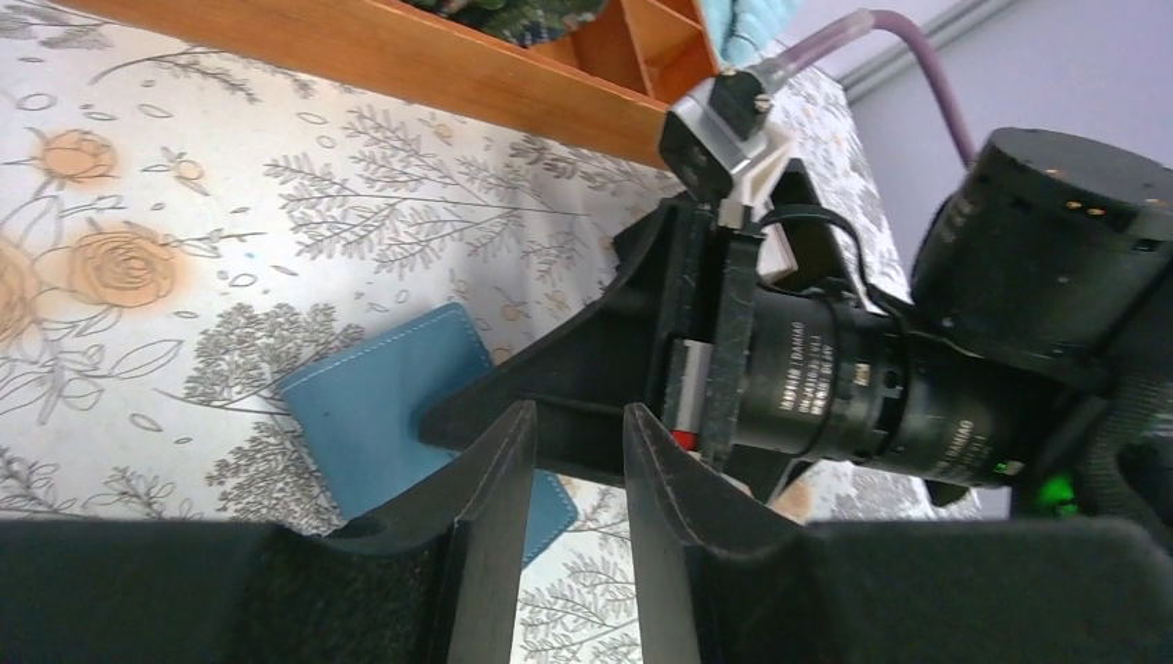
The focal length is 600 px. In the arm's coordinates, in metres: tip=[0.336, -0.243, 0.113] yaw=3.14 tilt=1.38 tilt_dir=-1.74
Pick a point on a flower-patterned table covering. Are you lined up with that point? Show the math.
Flower-patterned table covering: at (255, 208)
Going straight down, the gripper lands at: (401, 483)
Offset right in the picture ≈ -0.072 m
Offset up in the picture ≈ 0.092 m
Picture right, in the arm's axes = (cos(yaw), sin(yaw)) = (cos(3.14), sin(3.14)) = (-1.000, 0.002)
Picture up, in the arm's axes = (-sin(yaw), cos(yaw)) = (-0.002, -1.000)
Move = offset right * picture right + offset up * picture up = -0.072 * (-1.000, 0.002) + 0.092 * (-0.002, -1.000) = (0.072, -0.092) m
Goal = tip + move = (0.336, -0.243) + (0.072, -0.092) = (0.408, -0.335) m
Distance to move = sqrt(0.072^2 + (-0.092)^2) = 0.117 m
Lined up (within 0.02 m)? 0.117 >= 0.02, so no
